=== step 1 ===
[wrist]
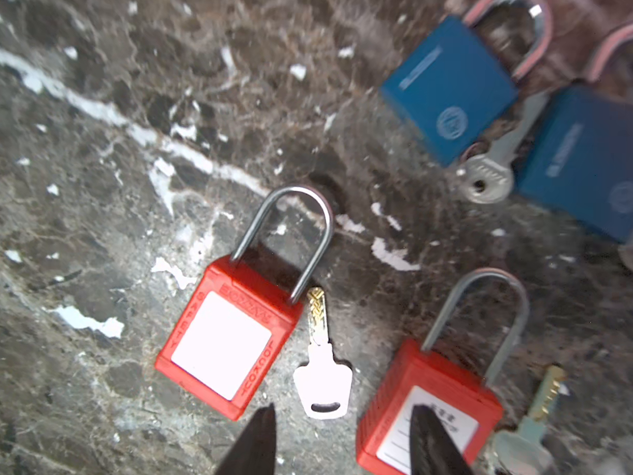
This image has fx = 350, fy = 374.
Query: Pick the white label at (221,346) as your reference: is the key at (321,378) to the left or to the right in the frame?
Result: right
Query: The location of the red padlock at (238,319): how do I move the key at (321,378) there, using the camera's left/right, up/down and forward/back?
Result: 3.0 centimetres left, 2.8 centimetres up, 2.0 centimetres back
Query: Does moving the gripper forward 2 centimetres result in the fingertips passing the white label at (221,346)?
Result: no
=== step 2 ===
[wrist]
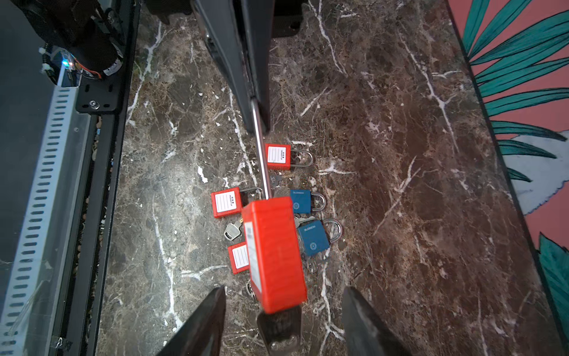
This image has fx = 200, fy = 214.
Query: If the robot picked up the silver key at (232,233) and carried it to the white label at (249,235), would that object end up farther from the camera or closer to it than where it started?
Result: closer
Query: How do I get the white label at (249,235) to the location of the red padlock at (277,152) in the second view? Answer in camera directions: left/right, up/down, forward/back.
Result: 0.7 centimetres right, 7.2 centimetres up, 25.0 centimetres forward
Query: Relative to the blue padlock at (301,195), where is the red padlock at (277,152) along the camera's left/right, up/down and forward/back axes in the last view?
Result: 4.0 centimetres left, 6.9 centimetres up, 0.9 centimetres forward
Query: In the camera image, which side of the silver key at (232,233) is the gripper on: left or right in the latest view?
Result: right
